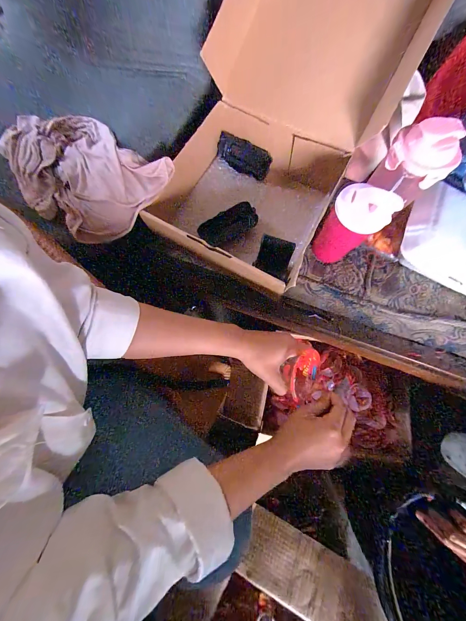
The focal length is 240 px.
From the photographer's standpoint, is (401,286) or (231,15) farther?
(401,286)

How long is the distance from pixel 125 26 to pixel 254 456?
2.172 ft

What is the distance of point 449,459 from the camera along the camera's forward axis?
25.83 inches

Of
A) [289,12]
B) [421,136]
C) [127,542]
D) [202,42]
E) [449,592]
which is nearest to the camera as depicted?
[127,542]

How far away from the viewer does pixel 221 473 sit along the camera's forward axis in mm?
291

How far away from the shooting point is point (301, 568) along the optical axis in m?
0.530

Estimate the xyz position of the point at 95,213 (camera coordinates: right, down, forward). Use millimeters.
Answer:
(-202, -147, 359)

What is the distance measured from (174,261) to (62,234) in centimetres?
16.1

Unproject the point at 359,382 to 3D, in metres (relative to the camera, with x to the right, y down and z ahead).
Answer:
(0.309, 0.170, 0.591)

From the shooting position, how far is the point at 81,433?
25.0 cm

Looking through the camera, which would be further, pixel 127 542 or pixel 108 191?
pixel 108 191

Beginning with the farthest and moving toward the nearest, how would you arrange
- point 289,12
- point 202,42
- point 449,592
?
point 449,592, point 289,12, point 202,42

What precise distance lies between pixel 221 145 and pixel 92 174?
25.9 cm

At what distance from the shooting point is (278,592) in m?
0.507

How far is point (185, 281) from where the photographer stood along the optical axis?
17.22 inches

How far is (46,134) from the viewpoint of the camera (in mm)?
375

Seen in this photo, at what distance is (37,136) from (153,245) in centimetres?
23.8

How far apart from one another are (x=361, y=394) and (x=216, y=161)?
614 mm

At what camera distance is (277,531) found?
0.561 m

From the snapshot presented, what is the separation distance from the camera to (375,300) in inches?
16.75

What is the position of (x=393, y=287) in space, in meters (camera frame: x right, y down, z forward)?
(0.291, -0.044, 0.428)

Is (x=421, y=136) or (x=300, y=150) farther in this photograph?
(x=300, y=150)

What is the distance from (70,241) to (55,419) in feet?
0.849
